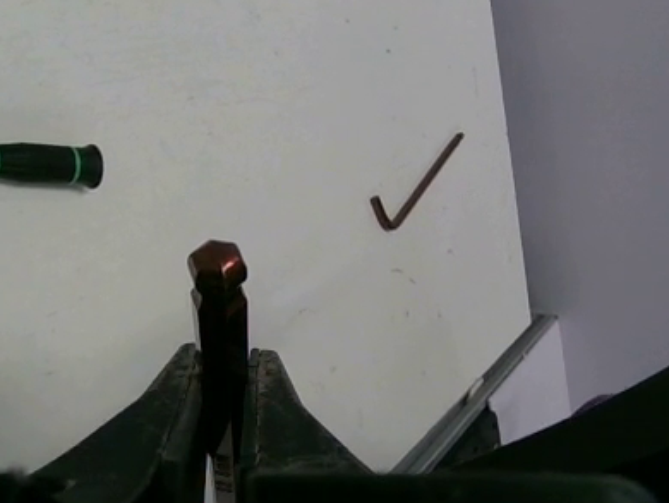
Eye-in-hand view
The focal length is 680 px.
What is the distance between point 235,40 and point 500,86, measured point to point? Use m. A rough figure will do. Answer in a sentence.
The distance of point 235,40 from point 500,86 is about 0.36 m.
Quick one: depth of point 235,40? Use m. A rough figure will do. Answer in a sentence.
Relative to the camera, point 235,40 sits at a depth of 0.38 m.
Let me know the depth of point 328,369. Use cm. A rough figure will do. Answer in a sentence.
In this image, the depth of point 328,369 is roughly 45 cm.
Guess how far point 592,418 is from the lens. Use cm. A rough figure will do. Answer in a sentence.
From the lens, point 592,418 is about 17 cm away.
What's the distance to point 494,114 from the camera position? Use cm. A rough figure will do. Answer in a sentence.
Seen from the camera, point 494,114 lies at a depth of 66 cm.
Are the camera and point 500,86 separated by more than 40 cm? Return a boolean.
True
